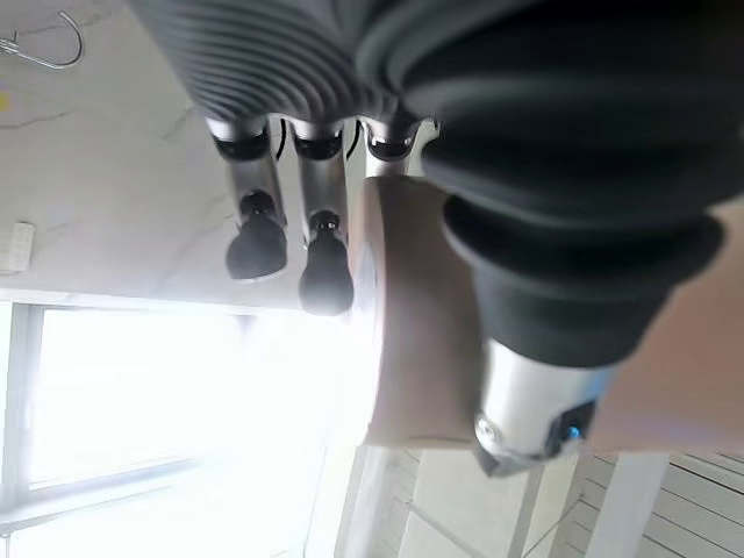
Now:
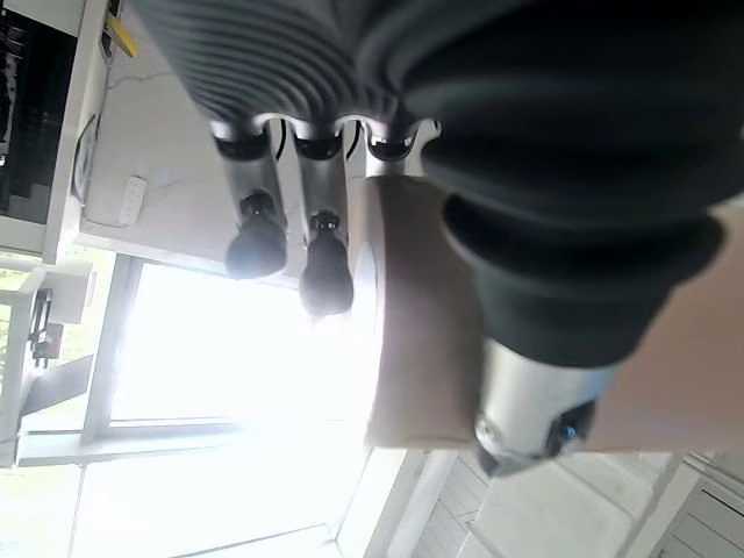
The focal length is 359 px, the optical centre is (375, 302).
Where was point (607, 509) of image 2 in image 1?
hidden
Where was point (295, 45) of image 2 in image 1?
on the gripper
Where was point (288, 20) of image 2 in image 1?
on the gripper
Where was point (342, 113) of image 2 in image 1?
on the gripper
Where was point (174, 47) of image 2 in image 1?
on the gripper
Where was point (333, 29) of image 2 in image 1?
on the gripper
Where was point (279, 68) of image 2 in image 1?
on the gripper
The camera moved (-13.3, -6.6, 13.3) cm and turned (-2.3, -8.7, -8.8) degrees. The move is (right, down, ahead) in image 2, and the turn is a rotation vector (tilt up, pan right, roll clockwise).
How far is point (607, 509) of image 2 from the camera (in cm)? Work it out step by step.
Same point in image 1: hidden, so can't triangulate
Estimated depth ≈ 127.8 cm
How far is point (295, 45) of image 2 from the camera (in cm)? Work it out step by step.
Same point in image 1: it moves with the camera, so can't triangulate
Estimated depth ≈ 6.5 cm
